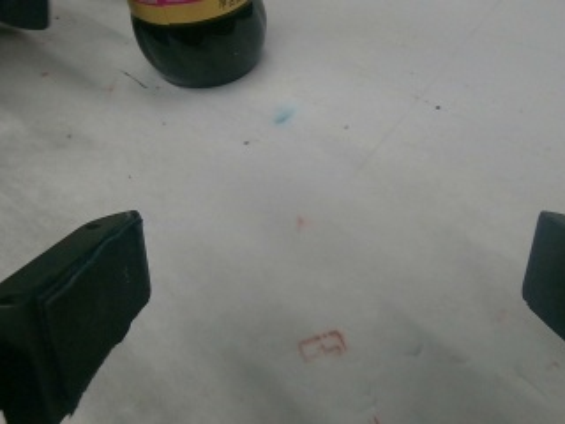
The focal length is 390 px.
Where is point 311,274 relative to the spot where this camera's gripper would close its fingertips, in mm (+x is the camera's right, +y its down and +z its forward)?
(-5, 15, 19)

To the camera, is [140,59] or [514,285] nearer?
[514,285]

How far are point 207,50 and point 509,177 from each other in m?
0.142

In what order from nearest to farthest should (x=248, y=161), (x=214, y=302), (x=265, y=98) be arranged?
1. (x=214, y=302)
2. (x=248, y=161)
3. (x=265, y=98)

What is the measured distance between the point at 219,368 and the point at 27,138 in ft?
0.478

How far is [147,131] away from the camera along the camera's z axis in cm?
18.0

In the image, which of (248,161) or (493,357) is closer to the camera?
(493,357)

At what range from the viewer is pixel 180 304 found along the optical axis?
129 mm

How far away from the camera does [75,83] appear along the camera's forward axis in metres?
0.207

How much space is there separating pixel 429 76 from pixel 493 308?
12.1 cm

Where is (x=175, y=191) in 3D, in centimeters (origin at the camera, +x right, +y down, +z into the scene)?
(-4.3, -0.8, 15.8)

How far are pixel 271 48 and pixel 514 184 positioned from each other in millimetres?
143

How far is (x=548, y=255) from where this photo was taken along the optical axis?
0.080 m

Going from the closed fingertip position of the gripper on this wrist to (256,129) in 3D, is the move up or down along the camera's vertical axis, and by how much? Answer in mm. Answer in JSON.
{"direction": "up", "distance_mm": 44}

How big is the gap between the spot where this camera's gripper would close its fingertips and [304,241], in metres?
0.028

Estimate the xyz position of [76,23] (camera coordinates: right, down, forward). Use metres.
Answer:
(-0.128, -0.118, 0.245)

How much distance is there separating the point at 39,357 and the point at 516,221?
14.5 cm

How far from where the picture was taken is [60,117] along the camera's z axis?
0.192m

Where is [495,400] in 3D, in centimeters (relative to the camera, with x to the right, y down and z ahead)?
(5.9, 5.2, 10.3)

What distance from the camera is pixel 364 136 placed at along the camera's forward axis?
16.7 cm

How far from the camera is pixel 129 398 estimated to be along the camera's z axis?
11.3 cm

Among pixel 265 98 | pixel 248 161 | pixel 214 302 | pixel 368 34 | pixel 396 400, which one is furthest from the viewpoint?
pixel 368 34

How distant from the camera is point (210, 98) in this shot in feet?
0.628

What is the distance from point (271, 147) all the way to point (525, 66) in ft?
0.454

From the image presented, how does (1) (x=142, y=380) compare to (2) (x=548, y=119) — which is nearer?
(1) (x=142, y=380)

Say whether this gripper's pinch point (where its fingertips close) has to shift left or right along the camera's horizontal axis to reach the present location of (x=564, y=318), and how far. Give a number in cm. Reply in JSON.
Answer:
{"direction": "right", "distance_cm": 4.4}

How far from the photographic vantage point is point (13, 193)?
0.164m
